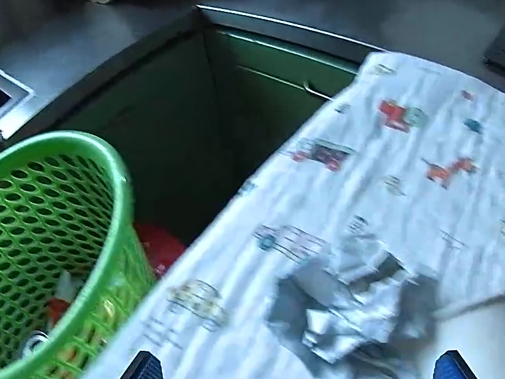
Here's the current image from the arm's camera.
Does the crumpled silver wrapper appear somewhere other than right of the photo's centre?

No.

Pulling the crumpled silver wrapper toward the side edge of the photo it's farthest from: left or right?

Left.

